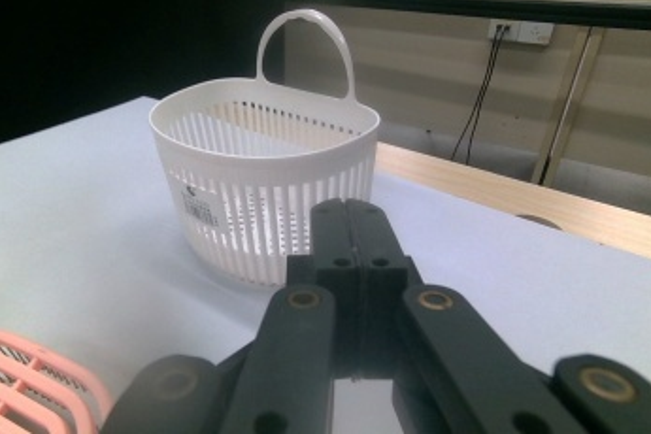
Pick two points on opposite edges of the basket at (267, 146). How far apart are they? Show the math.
Actual size ≈ 14.5 cm
Opposite edges: (181, 221), (354, 96)
Apparent size = √((354 − 181)² + (221 − 96)²) = 213 px
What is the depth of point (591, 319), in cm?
24.1
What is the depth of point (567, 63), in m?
1.181
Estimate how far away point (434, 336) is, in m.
0.061
